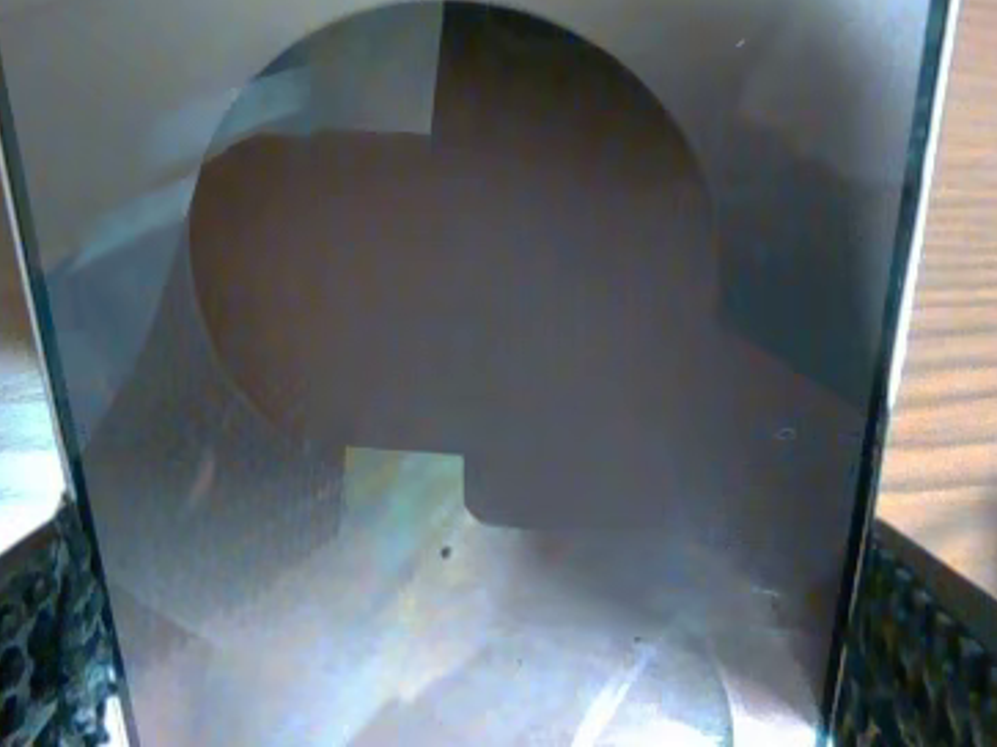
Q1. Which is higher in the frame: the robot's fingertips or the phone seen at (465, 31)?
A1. the phone seen at (465, 31)

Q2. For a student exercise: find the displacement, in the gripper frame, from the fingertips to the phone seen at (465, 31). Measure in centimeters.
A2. 0.1 to the left, then 5.7 up, then 0.2 forward

